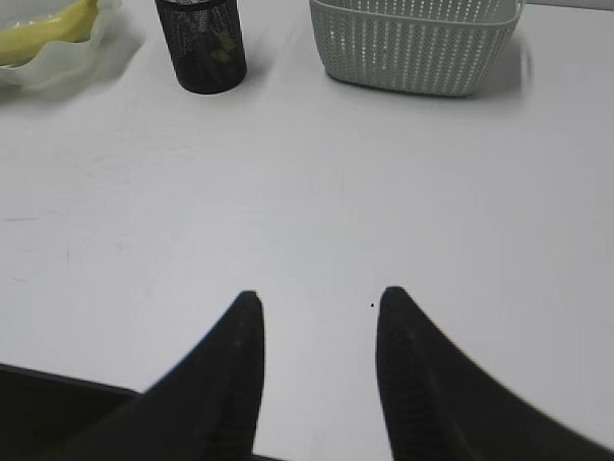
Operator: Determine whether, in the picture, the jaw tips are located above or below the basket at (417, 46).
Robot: Below
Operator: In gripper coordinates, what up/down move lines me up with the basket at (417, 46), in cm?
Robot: 3.4 centimetres up
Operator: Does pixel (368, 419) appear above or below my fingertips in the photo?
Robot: Below
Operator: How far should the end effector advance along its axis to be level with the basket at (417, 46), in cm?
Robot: Approx. 37.5 centimetres
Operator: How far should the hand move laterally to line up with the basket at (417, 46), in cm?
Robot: 9.3 centimetres to the right
